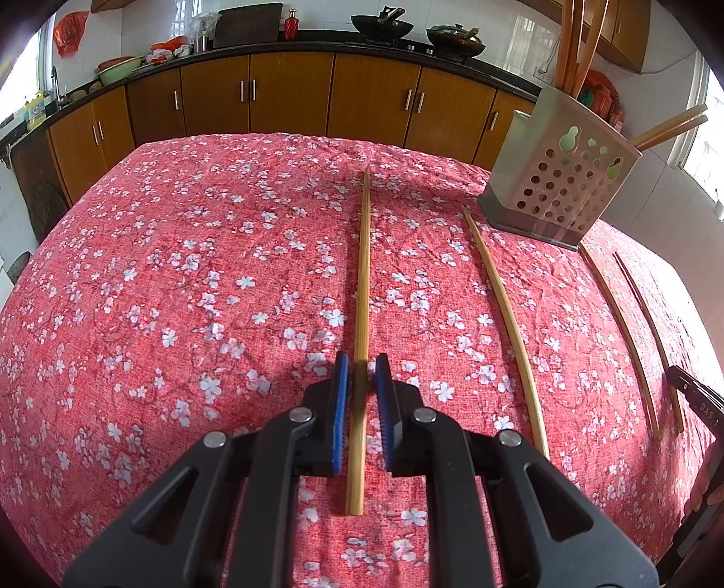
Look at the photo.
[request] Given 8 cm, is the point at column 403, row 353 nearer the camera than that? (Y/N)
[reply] N
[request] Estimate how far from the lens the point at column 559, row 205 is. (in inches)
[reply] 8.1
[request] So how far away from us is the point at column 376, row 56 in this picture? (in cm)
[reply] 86.9
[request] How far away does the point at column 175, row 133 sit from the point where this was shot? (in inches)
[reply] 41.4
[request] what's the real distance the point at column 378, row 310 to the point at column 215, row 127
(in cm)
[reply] 145.9
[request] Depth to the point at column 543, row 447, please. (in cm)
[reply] 10.7
